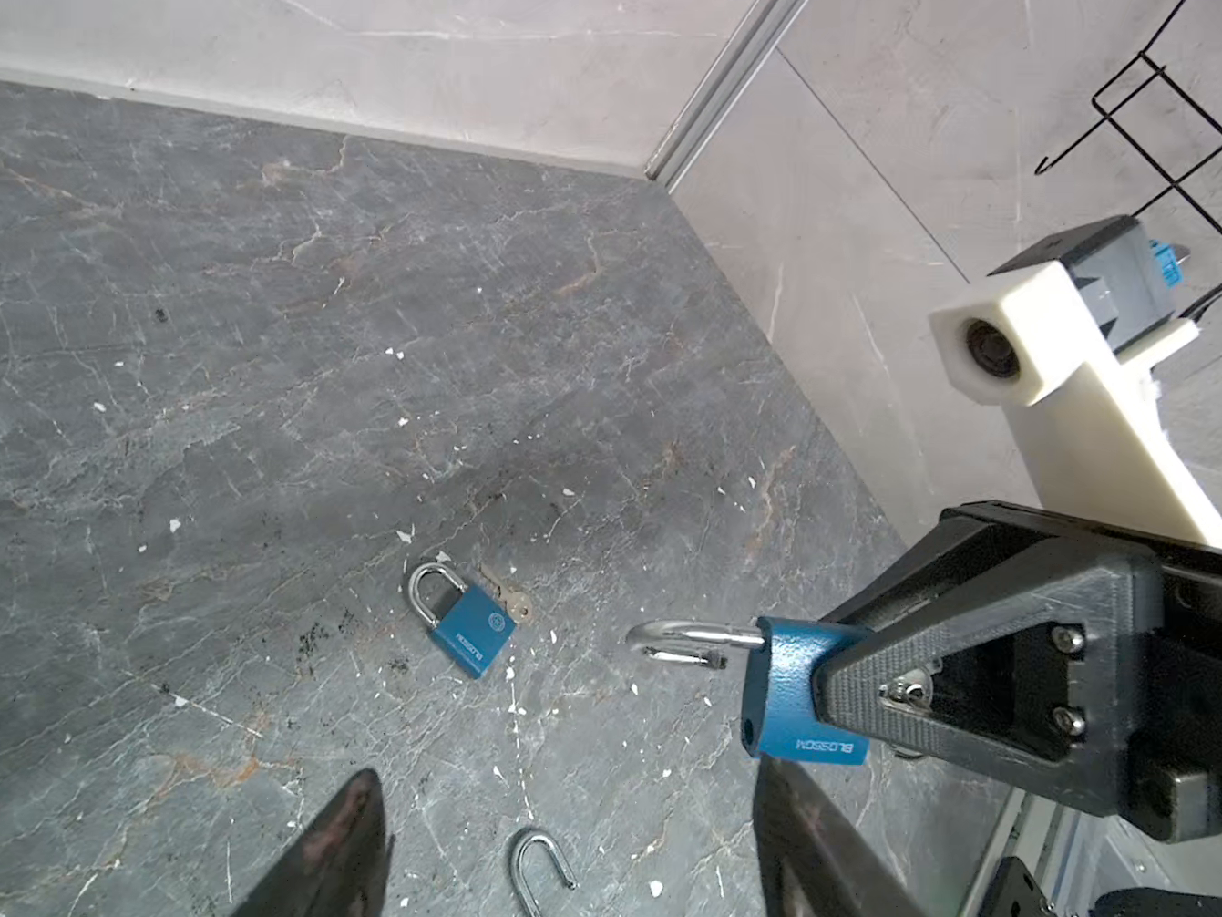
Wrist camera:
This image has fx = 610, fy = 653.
(1) open gripper how much for the blue padlock near 472,630?
[A] 0.018 meters [B] 0.066 meters [C] 0.128 meters [D] 0.034 meters
Solution: D
(2) Please tell me the depth of the blue padlock near 472,630 as seen from the camera.
[A] 0.330 meters [B] 1.243 meters [C] 0.641 meters [D] 0.170 meters
Solution: A
(3) What's the overall length of the blue padlock near 472,630?
[A] 0.065 meters [B] 0.122 meters
Solution: A
